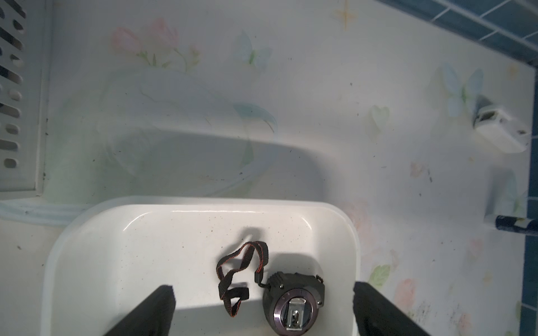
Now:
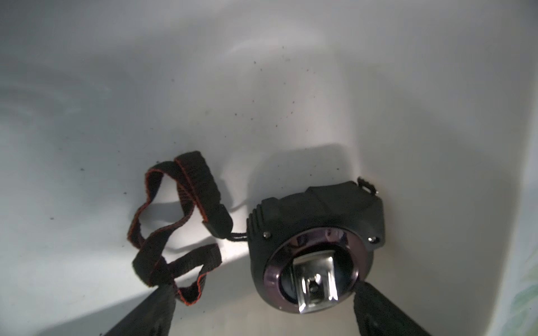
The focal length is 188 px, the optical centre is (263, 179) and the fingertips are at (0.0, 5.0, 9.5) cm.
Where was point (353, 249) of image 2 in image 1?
[312, 304]
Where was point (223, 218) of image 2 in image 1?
[261, 274]
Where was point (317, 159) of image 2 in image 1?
[301, 260]
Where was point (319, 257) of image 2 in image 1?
[299, 303]
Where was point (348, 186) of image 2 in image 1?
[312, 277]
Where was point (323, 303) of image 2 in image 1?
[296, 327]
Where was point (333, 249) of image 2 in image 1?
[304, 301]
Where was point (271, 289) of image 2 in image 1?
[277, 313]
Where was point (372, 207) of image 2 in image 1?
[321, 287]
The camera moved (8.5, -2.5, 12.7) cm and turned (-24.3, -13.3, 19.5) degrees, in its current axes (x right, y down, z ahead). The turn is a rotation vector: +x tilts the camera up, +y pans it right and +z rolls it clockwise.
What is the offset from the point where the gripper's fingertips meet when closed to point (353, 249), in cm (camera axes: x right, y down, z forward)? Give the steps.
In image 1: (312, 304)
Lens distortion: small, but non-square pixels can throw off triangulation
Depth ≈ 8.3 cm
Right of the camera ≈ 4.0 cm
Down from the camera ≈ 2.9 cm
From the fingertips = (right, down, depth) − fingertips = (4.0, 2.9, 8.3) − (0.0, 5.0, 9.5) = (4.0, -2.1, -1.2) cm
Between the fingers? no
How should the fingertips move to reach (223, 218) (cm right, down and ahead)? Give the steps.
In image 1: (261, 274)
Lens distortion: small
Without the rotation = (261, 274) rotated by (24.3, 13.3, -19.5) degrees = (320, 179)
Shift in x = 320 − 223 = 97 px
Pixels from centre = 320 − 263 = 57 px
Depth = (focal length × move right − pixels from centre × move ahead) ÷ shift = (188 × 8.5 − 57 × 12.7) ÷ 97 = (1598 − 723.9) ÷ 97 = 874.1 ÷ 97 = 9.0 cm
Right of the camera ≈ -1.9 cm
Down from the camera ≈ 1.7 cm
From the fingertips = (right, down, depth) − fingertips = (-1.9, 1.7, 9.0) − (0.0, 5.0, 9.5) = (-1.9, -3.3, -0.5) cm
Between the fingers? no
